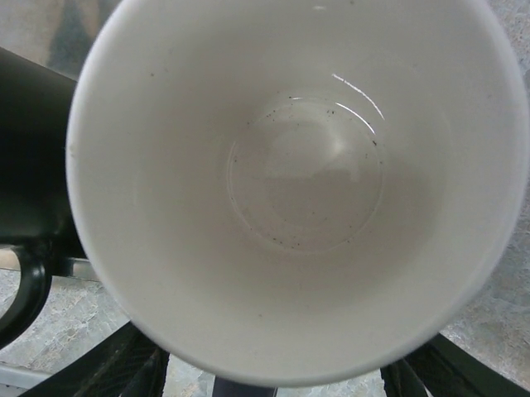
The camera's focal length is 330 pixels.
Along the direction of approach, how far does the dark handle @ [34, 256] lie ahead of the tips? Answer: Approximately 47 mm.
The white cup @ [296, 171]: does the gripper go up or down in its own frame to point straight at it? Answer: The gripper should go up.
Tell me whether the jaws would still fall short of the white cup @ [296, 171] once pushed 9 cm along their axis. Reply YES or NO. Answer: NO
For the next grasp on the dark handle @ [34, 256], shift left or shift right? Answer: Left, judging by the image.
